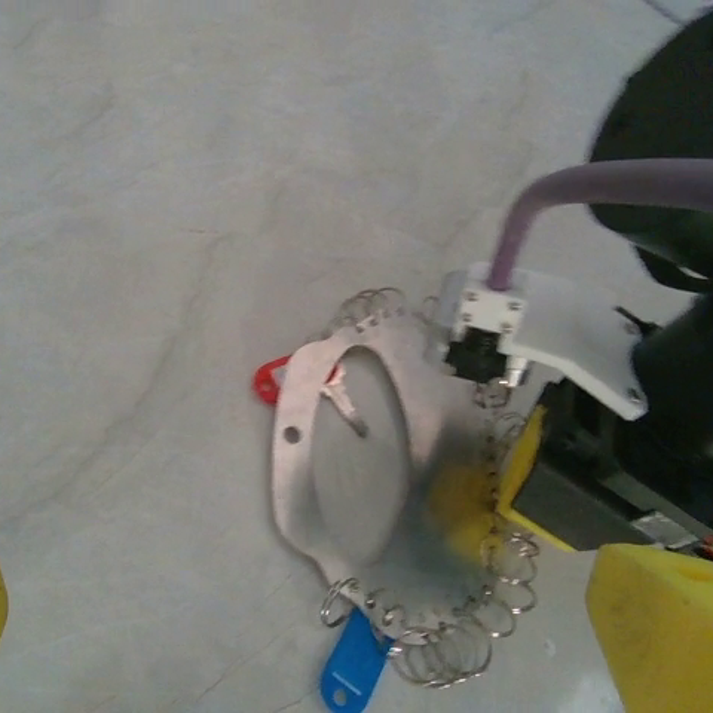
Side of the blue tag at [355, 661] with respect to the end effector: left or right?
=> right
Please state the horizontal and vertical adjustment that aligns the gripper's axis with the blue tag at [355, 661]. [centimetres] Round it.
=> right by 3 / down by 15
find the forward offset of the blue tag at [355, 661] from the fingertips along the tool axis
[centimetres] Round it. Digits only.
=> 9
